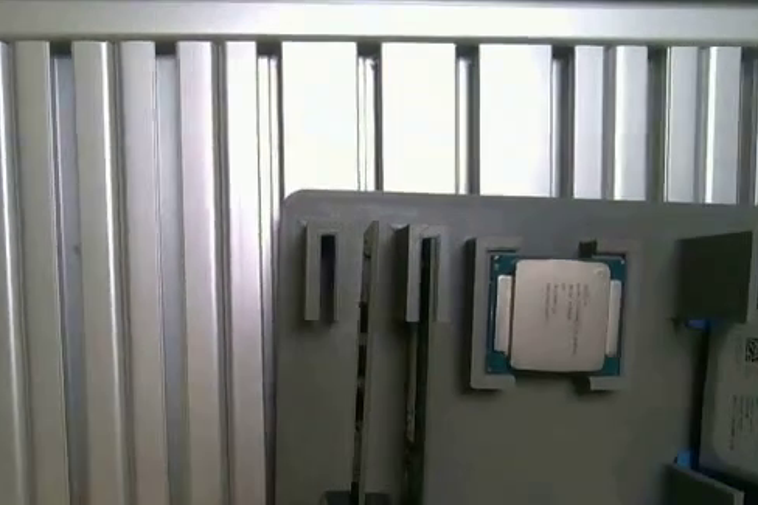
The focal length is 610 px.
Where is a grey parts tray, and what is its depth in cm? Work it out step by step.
Location: (507, 468)
Edges: (277, 378), (697, 391)
Span in the image = √((697 - 277)² + (391 - 378)²) = 420 px
Physical span ≈ 16.9 cm
Distance = focal length × physical span / span in the image = 610 × 16.9 / 420 = 24.5 cm
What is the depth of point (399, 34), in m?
0.237
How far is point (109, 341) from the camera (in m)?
0.239
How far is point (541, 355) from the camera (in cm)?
22.6
